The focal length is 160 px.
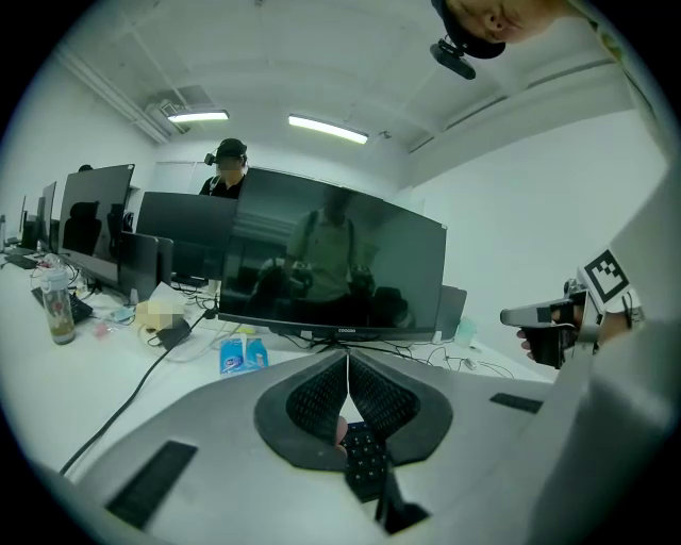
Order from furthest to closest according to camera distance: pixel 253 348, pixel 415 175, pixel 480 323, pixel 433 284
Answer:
1. pixel 415 175
2. pixel 480 323
3. pixel 433 284
4. pixel 253 348

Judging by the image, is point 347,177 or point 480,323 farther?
point 347,177

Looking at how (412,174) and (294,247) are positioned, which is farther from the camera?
(412,174)

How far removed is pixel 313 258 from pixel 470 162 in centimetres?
232.3

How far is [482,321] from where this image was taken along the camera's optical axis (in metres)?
1.129

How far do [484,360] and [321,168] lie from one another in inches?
126.37

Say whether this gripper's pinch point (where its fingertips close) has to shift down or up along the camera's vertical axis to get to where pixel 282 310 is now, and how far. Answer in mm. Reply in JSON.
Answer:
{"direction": "down", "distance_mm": 33}

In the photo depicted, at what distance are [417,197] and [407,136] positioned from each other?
59.90 inches

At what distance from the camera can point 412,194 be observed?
255.7cm

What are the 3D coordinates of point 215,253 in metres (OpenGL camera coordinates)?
(-0.538, 0.072, -0.565)

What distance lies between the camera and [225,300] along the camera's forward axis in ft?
0.982

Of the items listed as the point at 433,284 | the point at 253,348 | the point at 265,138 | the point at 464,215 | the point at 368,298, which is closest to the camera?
the point at 253,348

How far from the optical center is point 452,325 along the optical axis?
0.625 m

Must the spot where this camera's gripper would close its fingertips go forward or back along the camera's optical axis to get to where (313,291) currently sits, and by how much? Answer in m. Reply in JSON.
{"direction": "forward", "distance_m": 0.246}

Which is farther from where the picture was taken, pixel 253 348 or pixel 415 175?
pixel 415 175

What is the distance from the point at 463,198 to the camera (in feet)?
5.045

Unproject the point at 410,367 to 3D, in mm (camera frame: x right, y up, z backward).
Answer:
(35, -51, -75)

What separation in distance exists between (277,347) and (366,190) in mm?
3069

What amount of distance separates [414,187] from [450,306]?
263.9 centimetres

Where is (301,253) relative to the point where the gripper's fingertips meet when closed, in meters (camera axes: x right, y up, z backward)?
(-0.103, 0.092, -0.238)

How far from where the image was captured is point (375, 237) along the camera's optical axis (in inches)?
15.74

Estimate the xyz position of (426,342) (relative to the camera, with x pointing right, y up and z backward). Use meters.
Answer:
(0.346, -0.302, -0.608)

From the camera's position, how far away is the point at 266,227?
0.324 m

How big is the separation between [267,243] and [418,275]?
405mm

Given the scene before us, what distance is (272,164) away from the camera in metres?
2.387

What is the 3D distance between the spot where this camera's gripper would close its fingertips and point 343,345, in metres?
0.384

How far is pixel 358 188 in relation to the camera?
9.229 feet
